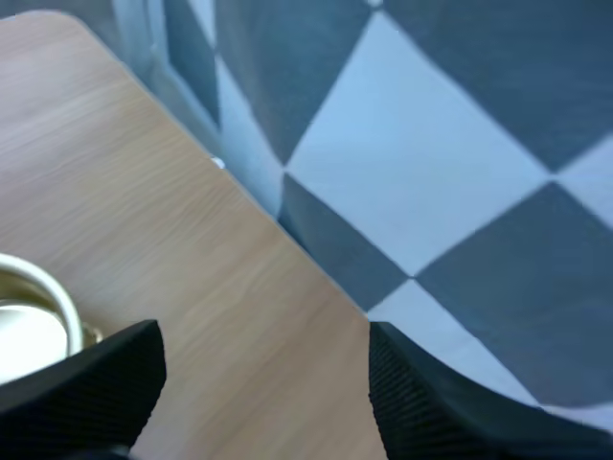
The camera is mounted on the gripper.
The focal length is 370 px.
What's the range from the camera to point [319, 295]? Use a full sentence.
The distance between the lens and point [319, 295] is 385 millimeters.

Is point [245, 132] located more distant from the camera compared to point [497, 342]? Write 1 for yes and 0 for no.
1

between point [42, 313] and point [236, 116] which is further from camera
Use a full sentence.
Checking point [42, 313] against point [236, 116], the farther from the camera turns out to be point [236, 116].

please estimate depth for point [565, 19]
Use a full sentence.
The distance from the camera to point [565, 19] is 173 millimeters.

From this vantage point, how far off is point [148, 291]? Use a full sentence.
The camera sees point [148, 291] at a depth of 347 millimeters.

